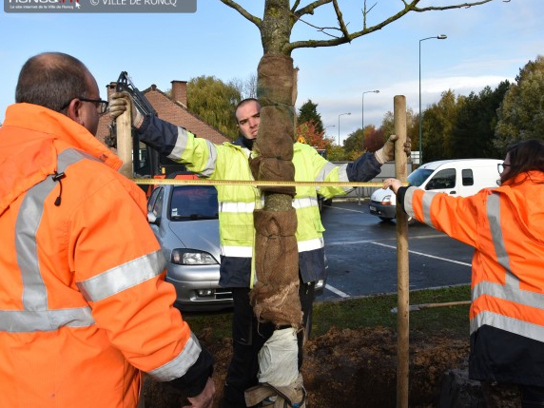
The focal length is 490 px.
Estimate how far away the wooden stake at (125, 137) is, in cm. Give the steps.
Endpoints: (127, 106), (129, 178)
Actual size ≈ 36.8 cm
Size in pixels = √((129 − 127)² + (178 − 106)²) = 72 px
Distance from the camera = focal length × actual size / size in pixels = 490 × 36.8 / 72 = 250.4 cm
